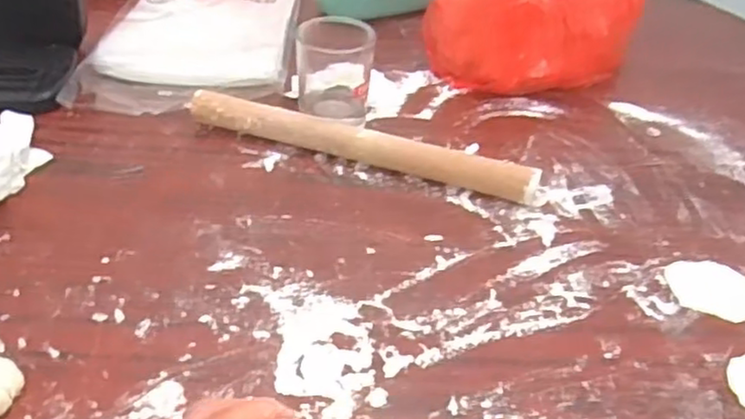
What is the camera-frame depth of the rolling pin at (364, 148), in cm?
54.6
